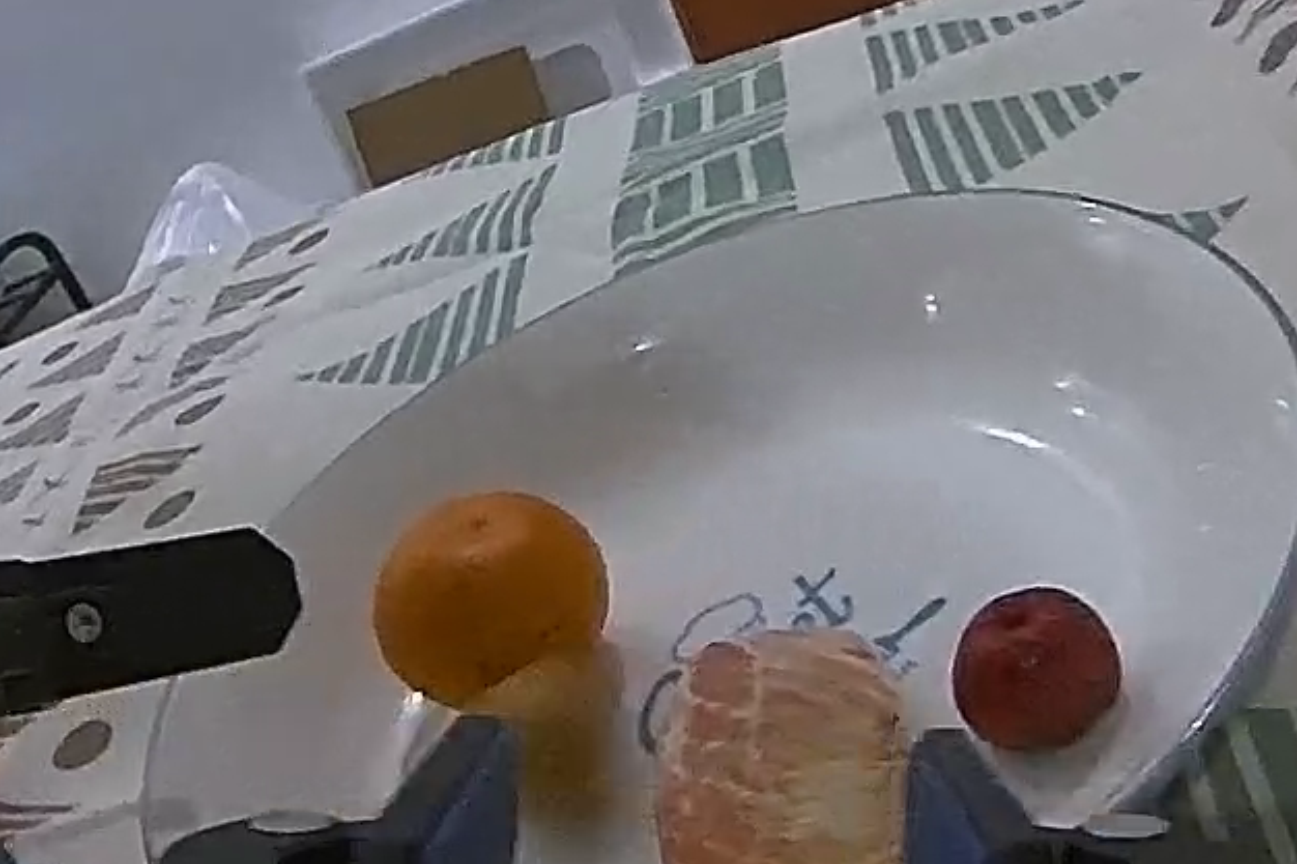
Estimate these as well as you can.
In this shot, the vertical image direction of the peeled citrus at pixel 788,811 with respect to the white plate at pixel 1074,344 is down.
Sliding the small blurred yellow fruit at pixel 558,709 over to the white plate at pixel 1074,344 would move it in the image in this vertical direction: up.
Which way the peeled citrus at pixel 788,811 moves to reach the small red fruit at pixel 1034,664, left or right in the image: right.
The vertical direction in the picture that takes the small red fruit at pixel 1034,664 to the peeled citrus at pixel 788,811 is down.
